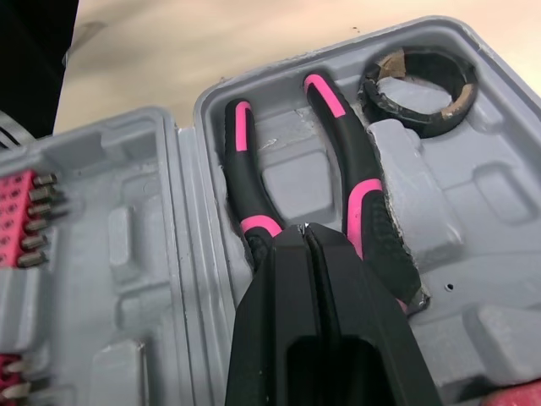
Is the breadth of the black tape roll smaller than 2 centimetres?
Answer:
no
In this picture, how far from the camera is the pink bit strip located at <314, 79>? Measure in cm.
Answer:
13.9
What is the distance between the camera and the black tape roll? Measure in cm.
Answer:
14.3
